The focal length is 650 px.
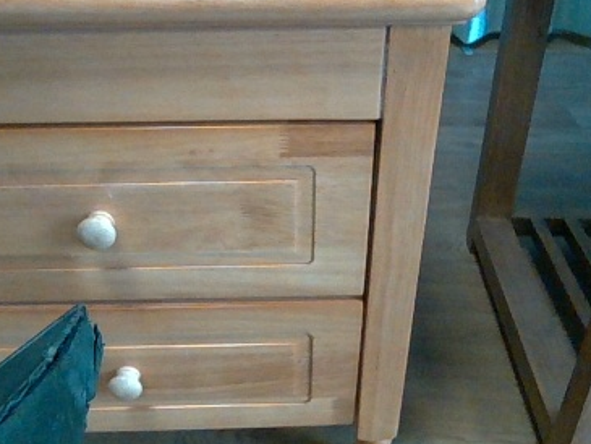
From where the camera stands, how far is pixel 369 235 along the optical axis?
462mm

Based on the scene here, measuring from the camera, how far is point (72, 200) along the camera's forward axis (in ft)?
1.411

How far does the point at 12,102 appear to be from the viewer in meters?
0.387

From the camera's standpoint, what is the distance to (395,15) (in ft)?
1.164

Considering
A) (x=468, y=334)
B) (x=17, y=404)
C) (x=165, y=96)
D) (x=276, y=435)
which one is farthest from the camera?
(x=468, y=334)

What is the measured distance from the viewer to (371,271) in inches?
18.63

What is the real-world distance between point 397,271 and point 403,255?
0.015 metres

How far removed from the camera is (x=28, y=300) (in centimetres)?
48.0

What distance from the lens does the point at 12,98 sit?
0.384 meters

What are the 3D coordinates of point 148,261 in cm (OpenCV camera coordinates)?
(-10.5, 2.8, 46.3)

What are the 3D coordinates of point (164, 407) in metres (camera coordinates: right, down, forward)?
(-0.111, 0.156, 0.555)

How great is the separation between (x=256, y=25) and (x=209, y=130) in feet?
0.253

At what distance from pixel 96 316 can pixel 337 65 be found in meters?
0.265

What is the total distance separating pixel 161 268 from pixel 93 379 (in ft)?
1.222

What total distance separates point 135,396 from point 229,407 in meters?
0.083

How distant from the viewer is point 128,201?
43.2 cm

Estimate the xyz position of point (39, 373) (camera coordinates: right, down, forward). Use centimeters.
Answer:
(-3.2, 1.9, 8.1)

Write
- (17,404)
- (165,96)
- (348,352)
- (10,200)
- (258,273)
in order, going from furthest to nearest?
1. (348,352)
2. (258,273)
3. (10,200)
4. (165,96)
5. (17,404)

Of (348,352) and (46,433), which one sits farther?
(348,352)

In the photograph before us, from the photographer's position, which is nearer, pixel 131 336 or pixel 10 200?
pixel 10 200

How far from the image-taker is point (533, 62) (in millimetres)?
770

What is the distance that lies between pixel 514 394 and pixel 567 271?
0.595 ft

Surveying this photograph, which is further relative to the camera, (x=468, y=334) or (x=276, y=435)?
(x=468, y=334)
